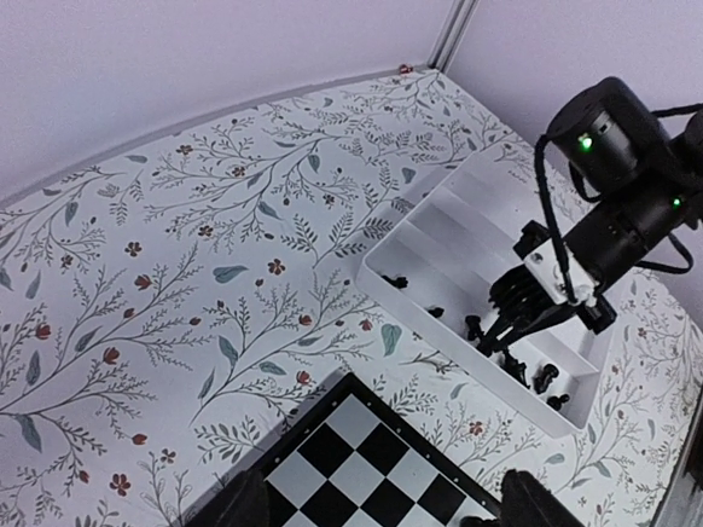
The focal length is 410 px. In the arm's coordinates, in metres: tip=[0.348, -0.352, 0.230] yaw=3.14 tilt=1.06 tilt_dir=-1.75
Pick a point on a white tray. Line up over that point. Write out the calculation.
White tray: pixel (452, 247)
Where the gripper would land: (296, 512)
Gap right in the image ~ 0.146 m
Gap up in the image ~ 0.275 m
Image right, in the arm's axes = (cos(yaw), sin(yaw)) = (cos(3.14), sin(3.14)) = (-1.000, 0.002)
Image up, in the arm's axes = (-sin(yaw), cos(yaw)) = (-0.002, -1.000)
Move = gap right * image right + gap up * image up = 0.146 * (-1.000, 0.002) + 0.275 * (-0.002, -1.000) = (-0.147, -0.275) m
Target = tip + move = (0.348, -0.352) + (-0.147, -0.275) = (0.201, -0.627) m
Length of the move = sqrt((-0.147)**2 + (-0.275)**2) = 0.312 m
Lined up already (within 0.02 m)? 0.312 >= 0.02, so no
